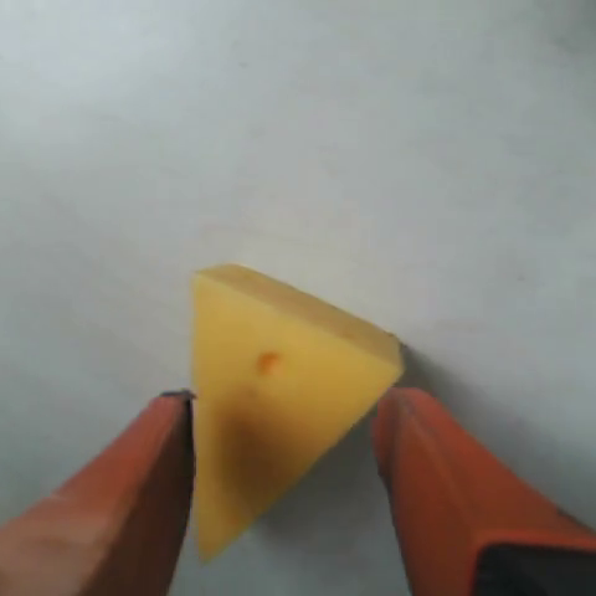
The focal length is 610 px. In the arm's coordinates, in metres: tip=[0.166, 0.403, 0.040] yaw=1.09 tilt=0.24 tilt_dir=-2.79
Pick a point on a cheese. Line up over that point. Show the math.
Cheese: at (275, 374)
Where the gripper would land: (306, 400)
Offset right in the picture: about -0.007 m
Offset up in the picture: about 0.005 m
Picture right, in the arm's axes = (cos(yaw), sin(yaw)) = (cos(1.09), sin(1.09)) = (0.462, 0.887)
Picture up, in the arm's axes = (-sin(yaw), cos(yaw)) = (-0.887, 0.462)
Move = offset right * picture right + offset up * picture up = -0.007 * (0.462, 0.887) + 0.005 * (-0.887, 0.462) = (-0.008, -0.004) m
New position = tip + move = (0.166, 0.403) + (-0.008, -0.004) = (0.158, 0.399) m
Length of the move = sqrt((-0.008)^2 + (-0.004)^2) = 0.009 m
Lined up before moving (within 0.02 m)? 0.009 < 0.02, so yes
